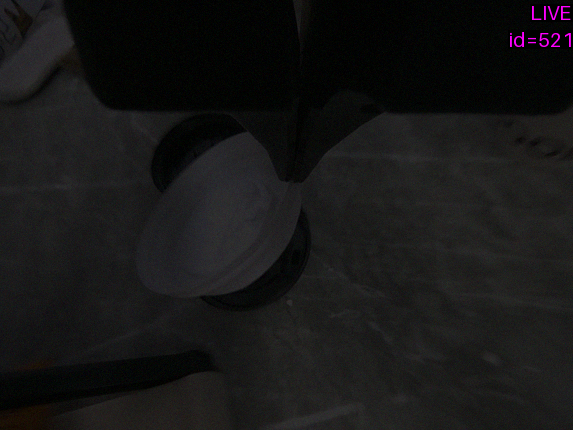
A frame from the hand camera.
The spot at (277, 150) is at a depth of 10.7 centimeters.
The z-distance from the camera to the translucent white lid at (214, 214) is 18.3 centimeters.
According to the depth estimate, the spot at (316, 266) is 24.4 centimeters from the camera.
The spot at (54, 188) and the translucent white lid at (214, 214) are 24.0 centimeters apart.
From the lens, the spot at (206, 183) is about 19.4 centimeters away.
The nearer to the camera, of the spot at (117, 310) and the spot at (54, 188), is the spot at (117, 310).
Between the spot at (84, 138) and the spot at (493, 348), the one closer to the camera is the spot at (493, 348).
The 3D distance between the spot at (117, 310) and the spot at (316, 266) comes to 15.0 centimeters.
